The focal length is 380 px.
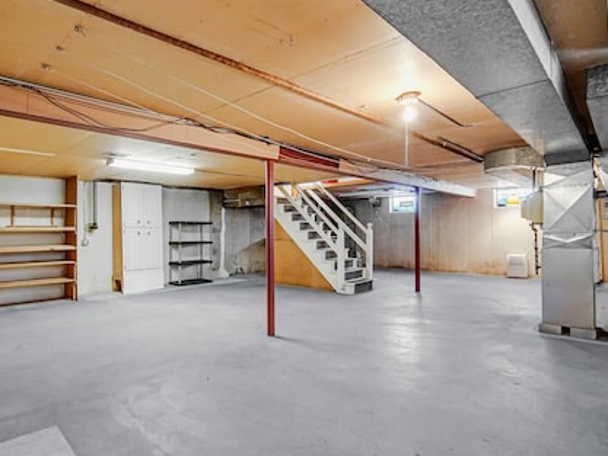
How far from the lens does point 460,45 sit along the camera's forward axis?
1.77m

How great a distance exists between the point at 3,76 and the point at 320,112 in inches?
92.0

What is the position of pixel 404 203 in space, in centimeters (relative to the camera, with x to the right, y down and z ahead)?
(271, -69, 1112)

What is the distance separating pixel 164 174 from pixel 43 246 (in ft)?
7.35

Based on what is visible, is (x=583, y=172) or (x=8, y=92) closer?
(x=8, y=92)

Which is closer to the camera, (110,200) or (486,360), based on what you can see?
(486,360)

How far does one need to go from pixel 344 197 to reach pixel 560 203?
721cm

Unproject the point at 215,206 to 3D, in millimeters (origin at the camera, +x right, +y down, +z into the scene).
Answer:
(-2169, -521, 8873)

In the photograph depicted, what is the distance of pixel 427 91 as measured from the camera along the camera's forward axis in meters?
2.92

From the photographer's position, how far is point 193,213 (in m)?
8.40

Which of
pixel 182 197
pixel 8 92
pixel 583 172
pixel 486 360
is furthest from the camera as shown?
pixel 182 197

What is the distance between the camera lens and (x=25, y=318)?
184 inches

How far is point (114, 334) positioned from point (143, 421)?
2.15 m

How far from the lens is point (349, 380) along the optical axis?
2.93 meters

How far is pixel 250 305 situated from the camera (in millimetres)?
5764

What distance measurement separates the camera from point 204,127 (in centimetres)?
354

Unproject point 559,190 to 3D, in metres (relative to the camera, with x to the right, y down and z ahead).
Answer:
(2.69, -0.41, 4.49)

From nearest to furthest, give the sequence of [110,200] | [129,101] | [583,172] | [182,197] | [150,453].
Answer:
[150,453] < [129,101] < [583,172] < [110,200] < [182,197]

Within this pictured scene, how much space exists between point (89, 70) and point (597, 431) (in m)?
3.67

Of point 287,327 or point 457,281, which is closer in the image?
point 287,327

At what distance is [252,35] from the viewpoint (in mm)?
1978

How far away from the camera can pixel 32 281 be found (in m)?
5.40

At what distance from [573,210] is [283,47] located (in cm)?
381
